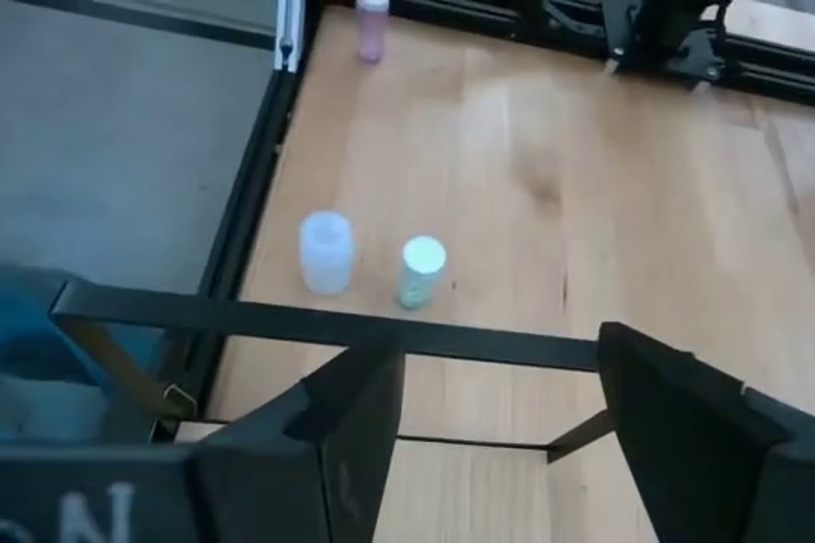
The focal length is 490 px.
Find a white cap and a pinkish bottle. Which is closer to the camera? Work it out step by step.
White cap: pixel (424, 254), depth ≈ 30.4 cm
Pinkish bottle: pixel (370, 24), depth ≈ 43.4 cm
Comparison: 30.4 < 43.4
Closer to the camera: white cap
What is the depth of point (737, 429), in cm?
6.5
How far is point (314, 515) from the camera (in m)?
0.062
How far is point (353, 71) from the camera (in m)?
0.455
